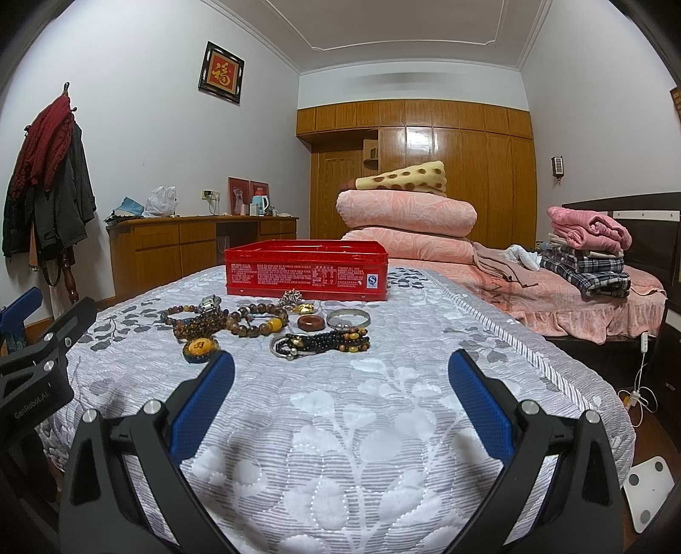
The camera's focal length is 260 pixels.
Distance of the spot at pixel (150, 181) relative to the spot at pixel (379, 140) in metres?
2.92 meters
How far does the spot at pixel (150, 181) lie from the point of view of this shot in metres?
1.60 meters
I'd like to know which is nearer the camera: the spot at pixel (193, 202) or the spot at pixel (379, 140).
the spot at pixel (193, 202)
